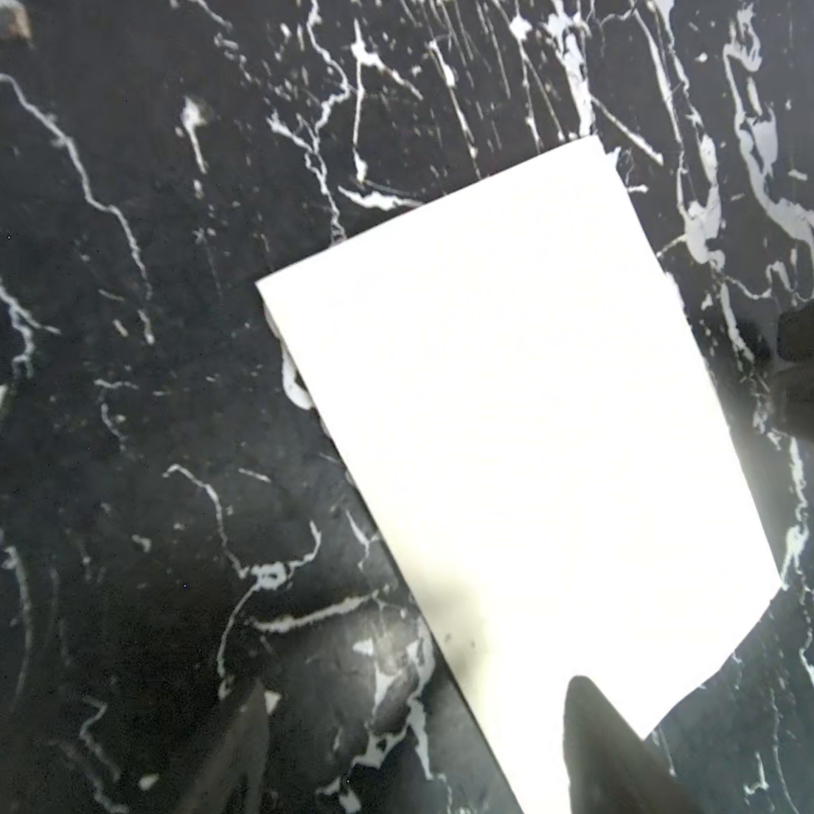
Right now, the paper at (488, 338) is 7.8 centimeters from the gripper tips.
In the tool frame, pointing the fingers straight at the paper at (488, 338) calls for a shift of 1.8 centimeters right and 5.0 centimeters up.
